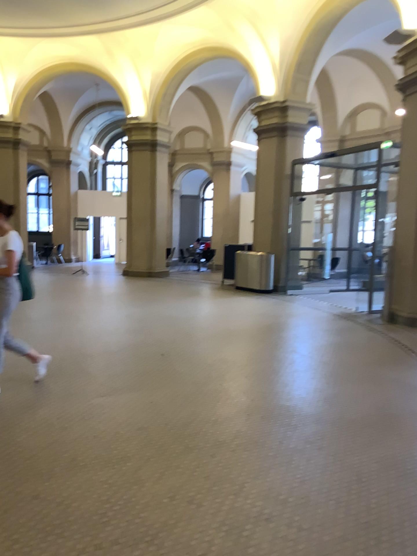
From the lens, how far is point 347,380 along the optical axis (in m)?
4.77

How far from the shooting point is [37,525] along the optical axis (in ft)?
7.73

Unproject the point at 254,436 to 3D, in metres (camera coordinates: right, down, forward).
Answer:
(0.35, 1.23, 3.43)

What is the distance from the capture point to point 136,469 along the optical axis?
2.93 metres

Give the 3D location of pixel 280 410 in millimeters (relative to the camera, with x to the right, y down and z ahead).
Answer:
(623, 1190, 3938)

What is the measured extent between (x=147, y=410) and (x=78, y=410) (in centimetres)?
57

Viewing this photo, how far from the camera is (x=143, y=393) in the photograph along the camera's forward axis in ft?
13.9

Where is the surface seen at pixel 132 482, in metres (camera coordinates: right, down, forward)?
(-0.46, 1.27, 2.78)

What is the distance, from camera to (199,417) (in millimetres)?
3748

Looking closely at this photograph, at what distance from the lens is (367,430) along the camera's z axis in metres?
3.63

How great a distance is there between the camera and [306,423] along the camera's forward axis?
370cm

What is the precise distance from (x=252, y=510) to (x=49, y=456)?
1403 mm

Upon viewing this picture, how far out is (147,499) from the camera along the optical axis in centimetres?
261

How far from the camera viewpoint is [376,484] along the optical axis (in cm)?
285
